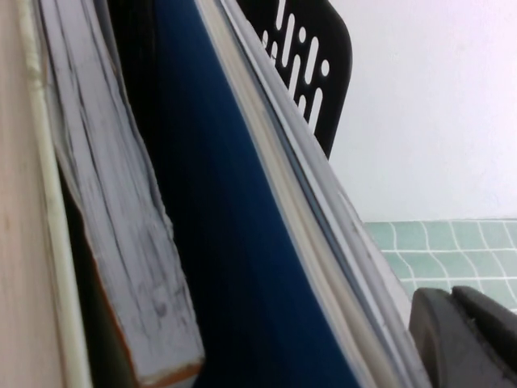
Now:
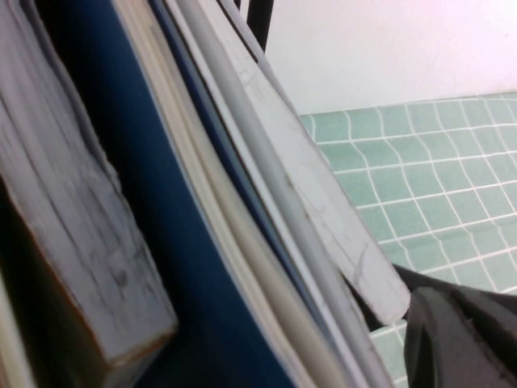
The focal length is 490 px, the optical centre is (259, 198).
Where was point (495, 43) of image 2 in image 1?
out of view
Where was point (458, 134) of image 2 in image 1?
[503, 254]
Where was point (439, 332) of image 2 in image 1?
on the gripper
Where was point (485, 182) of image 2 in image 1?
out of view
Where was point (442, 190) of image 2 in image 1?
hidden
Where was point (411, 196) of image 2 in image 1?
hidden
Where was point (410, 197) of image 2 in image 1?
hidden
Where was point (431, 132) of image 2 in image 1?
[476, 249]
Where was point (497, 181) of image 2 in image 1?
out of view
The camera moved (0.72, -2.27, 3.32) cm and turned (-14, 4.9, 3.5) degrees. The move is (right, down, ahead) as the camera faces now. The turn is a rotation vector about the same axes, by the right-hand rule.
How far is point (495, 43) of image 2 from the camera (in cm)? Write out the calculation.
Match in image 1: out of view, so can't triangulate
Depth ≈ 59.1 cm
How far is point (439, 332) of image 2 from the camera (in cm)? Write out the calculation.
Match in image 1: it moves with the camera, so can't triangulate
Depth ≈ 9.1 cm
